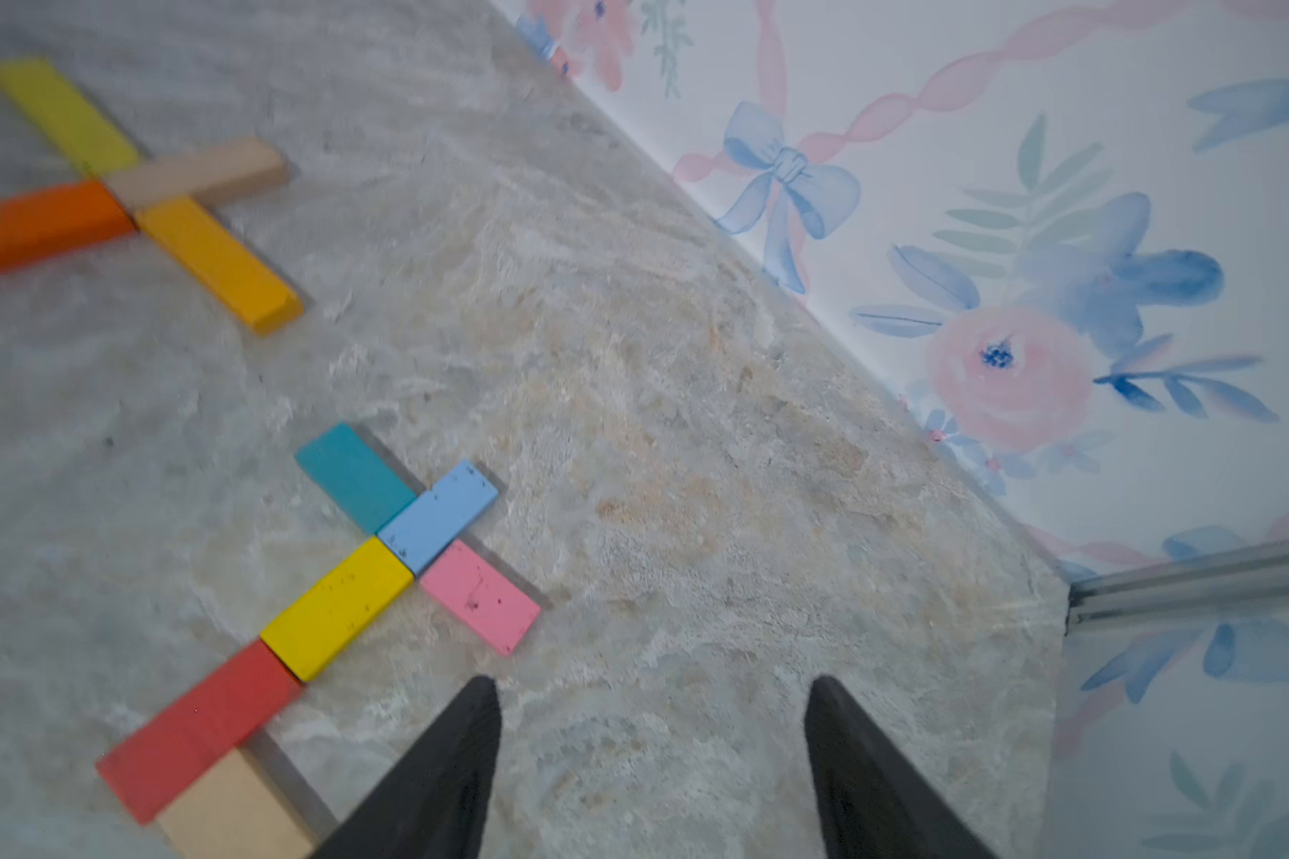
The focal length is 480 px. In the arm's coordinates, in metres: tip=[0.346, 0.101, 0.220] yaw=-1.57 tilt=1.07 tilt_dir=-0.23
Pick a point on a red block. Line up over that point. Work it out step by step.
Red block: at (150, 767)
Going straight down, the gripper lands at: (516, 733)
Gap right in the image ≈ -0.143 m
Gap up in the image ≈ -0.014 m
Image right, in the arm's axes = (cos(yaw), sin(yaw)) = (cos(-1.57), sin(-1.57)) = (0.001, -1.000)
Image up, in the arm's axes = (-sin(yaw), cos(yaw)) = (1.000, 0.001)
Move = gap right × image right + gap up × image up = -0.143 × (0.001, -1.000) + (-0.014) × (1.000, 0.001) = (-0.014, 0.143) m
Target = tip + move = (0.346, 0.101) + (-0.014, 0.143) = (0.332, 0.244) m
Length of the move = √((-0.014)² + 0.143²) = 0.144 m
Lined up to begin with (within 0.02 m)? 0.144 ≥ 0.02, so no
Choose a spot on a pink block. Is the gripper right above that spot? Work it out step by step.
Pink block: at (460, 580)
Going straight down, the gripper lands at: (516, 733)
Gap right in the image ≈ -0.043 m
Gap up in the image ≈ 0.066 m
Image right, in the arm's axes = (cos(yaw), sin(yaw)) = (cos(-1.57), sin(-1.57)) = (0.001, -1.000)
Image up, in the arm's axes = (-sin(yaw), cos(yaw)) = (1.000, 0.001)
Move = gap right × image right + gap up × image up = -0.043 × (0.001, -1.000) + 0.066 × (1.000, 0.001) = (0.066, 0.043) m
Target = tip + move = (0.346, 0.101) + (0.066, 0.043) = (0.412, 0.144) m
Length of the move = √(0.066² + 0.043²) = 0.079 m
Lined up (within 0.02 m)? 0.079 ≥ 0.02, so no
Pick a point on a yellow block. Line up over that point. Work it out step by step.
Yellow block: at (312, 631)
Going straight down, the gripper lands at: (516, 733)
Gap right in the image ≈ -0.103 m
Gap up in the image ≈ 0.037 m
Image right, in the arm's axes = (cos(yaw), sin(yaw)) = (cos(-1.57), sin(-1.57)) = (0.001, -1.000)
Image up, in the arm's axes = (-sin(yaw), cos(yaw)) = (1.000, 0.001)
Move = gap right × image right + gap up × image up = -0.103 × (0.001, -1.000) + 0.037 × (1.000, 0.001) = (0.037, 0.103) m
Target = tip + move = (0.346, 0.101) + (0.037, 0.103) = (0.383, 0.204) m
Length of the move = √(0.037² + 0.103²) = 0.109 m
Lined up to begin with (within 0.02 m)? 0.109 ≥ 0.02, so no
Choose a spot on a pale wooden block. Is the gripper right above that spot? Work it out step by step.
Pale wooden block: at (217, 174)
Going straight down, the gripper lands at: (516, 733)
Gap right in the image ≈ -0.233 m
Gap up in the image ≈ 0.278 m
Image right, in the arm's axes = (cos(yaw), sin(yaw)) = (cos(-1.57), sin(-1.57)) = (0.001, -1.000)
Image up, in the arm's axes = (-sin(yaw), cos(yaw)) = (1.000, 0.001)
Move = gap right × image right + gap up × image up = -0.233 × (0.001, -1.000) + 0.278 × (1.000, 0.001) = (0.278, 0.233) m
Target = tip + move = (0.346, 0.101) + (0.278, 0.233) = (0.624, 0.334) m
Length of the move = √(0.278² + 0.233²) = 0.363 m
Lined up (within 0.02 m)? 0.363 ≥ 0.02, so no
